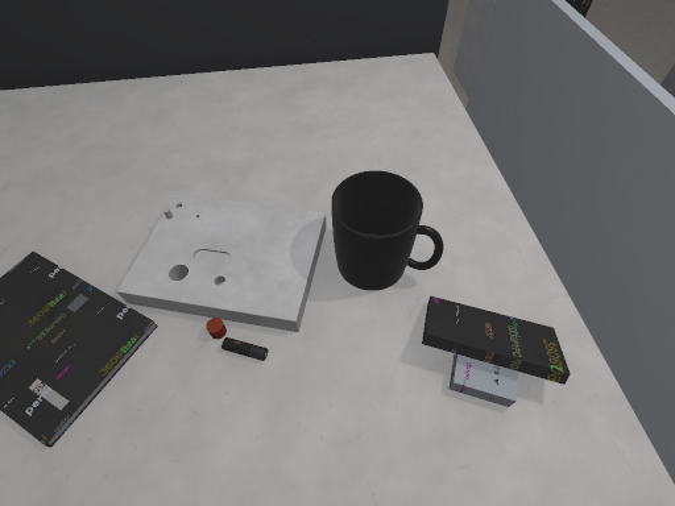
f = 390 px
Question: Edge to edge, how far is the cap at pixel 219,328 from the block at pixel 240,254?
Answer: 0.7 cm

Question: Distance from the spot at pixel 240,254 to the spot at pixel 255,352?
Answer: 12.5 cm

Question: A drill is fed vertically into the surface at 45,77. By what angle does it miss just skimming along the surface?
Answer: 0°

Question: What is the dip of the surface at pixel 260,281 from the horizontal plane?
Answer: 0°

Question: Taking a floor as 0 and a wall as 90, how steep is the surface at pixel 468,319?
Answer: 28°

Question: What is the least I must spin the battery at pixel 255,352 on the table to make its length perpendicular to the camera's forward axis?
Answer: 16°

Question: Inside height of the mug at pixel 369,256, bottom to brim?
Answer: 10.6 cm

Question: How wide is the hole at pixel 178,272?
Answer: 2.3 cm

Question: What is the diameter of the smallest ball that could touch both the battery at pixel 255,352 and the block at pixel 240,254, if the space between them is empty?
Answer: 2.3 cm

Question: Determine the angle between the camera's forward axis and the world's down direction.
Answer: 36°

